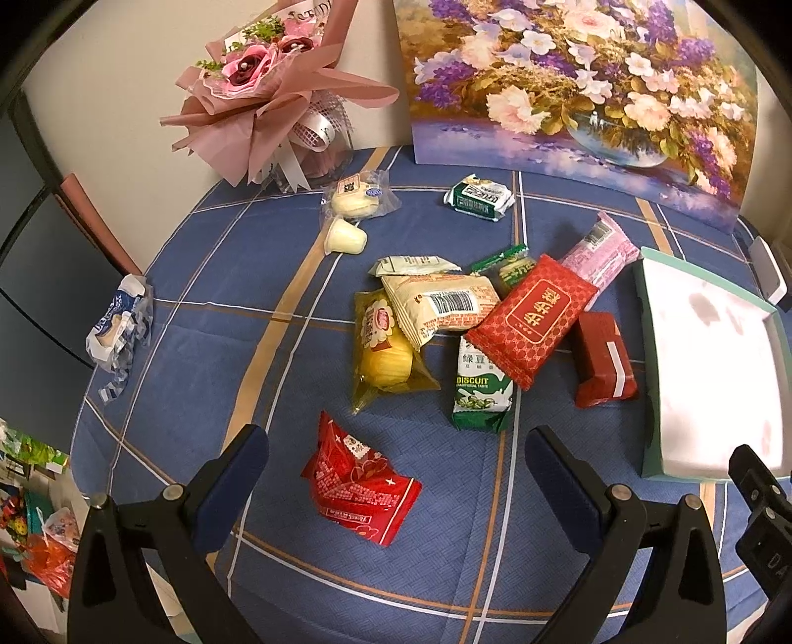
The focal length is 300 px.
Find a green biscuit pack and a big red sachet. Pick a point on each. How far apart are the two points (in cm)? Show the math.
Green biscuit pack: at (480, 391), depth: about 20.2 cm
Big red sachet: at (535, 317), depth: about 21.2 cm
Difference in the image plane: about 7.0 cm
Depth difference = 21.2 - 20.2 = 1.0 cm
Straight-line distance = sqrt(difference in the image plane^2 + depth difference^2) = sqrt(7.0^2 + 1.0^2) = 7.1 cm
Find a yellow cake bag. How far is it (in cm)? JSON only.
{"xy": [386, 351], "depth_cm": 21.2}
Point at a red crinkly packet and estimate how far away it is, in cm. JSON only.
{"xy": [358, 480], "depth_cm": 16.4}
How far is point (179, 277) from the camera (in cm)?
39.3
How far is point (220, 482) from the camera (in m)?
0.069
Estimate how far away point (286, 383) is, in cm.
26.1
